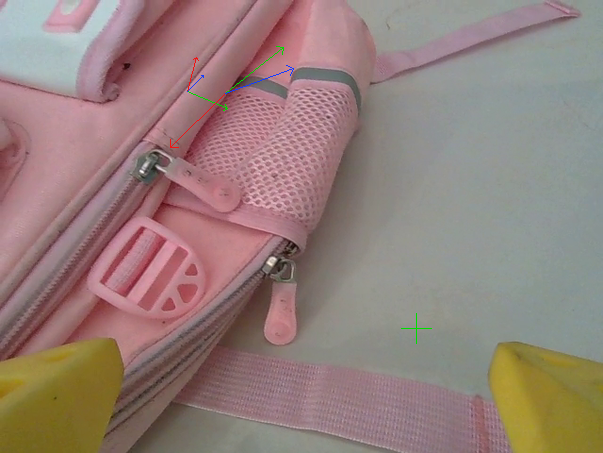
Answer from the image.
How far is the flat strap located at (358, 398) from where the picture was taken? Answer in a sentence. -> The camera is 14.3 cm from the flat strap located at (358, 398).
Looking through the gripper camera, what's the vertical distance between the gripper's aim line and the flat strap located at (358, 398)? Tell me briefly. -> 5.1 cm down in the wrist view.
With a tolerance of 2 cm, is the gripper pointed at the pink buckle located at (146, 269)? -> no
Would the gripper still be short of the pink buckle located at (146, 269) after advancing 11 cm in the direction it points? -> no
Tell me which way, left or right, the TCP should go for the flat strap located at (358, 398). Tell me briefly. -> Looks like right.
